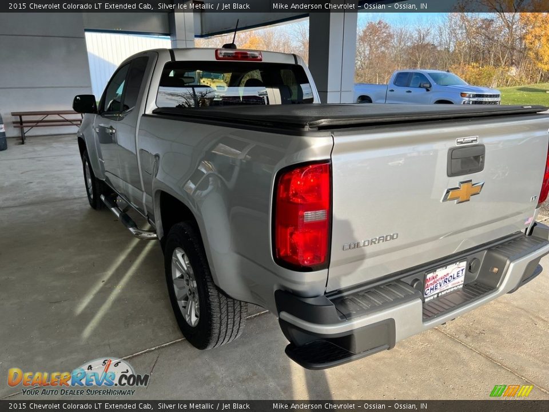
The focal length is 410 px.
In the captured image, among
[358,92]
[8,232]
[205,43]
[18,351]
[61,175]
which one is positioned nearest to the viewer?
[18,351]

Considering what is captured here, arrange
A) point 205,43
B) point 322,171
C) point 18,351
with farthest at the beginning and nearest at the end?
point 205,43 > point 18,351 > point 322,171

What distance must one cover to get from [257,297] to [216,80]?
2156mm

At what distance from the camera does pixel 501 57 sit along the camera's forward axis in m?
15.5

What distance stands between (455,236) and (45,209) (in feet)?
17.5

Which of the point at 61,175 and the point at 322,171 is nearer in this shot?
the point at 322,171

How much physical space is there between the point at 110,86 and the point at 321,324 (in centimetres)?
357

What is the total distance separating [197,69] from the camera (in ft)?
10.8

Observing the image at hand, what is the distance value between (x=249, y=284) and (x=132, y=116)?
1.93 metres

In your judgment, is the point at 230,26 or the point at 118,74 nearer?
the point at 118,74

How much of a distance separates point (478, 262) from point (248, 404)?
146 cm

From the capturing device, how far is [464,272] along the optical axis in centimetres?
216

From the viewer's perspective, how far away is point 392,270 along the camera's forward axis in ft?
6.19

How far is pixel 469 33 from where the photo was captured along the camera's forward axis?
55.0 ft

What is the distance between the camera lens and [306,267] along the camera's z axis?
1.63 meters

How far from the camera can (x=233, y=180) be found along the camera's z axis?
1.85 metres

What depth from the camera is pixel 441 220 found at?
1.92 meters

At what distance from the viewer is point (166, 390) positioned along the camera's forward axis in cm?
224

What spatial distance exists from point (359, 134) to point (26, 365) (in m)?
2.36

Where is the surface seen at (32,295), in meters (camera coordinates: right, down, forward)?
(-1.93, 0.71, 3.24)

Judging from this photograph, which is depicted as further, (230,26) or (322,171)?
(230,26)

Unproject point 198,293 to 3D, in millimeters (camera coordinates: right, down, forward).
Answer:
(-438, 500, 2330)

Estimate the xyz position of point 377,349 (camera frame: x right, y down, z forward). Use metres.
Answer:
(0.44, 0.61, 1.72)
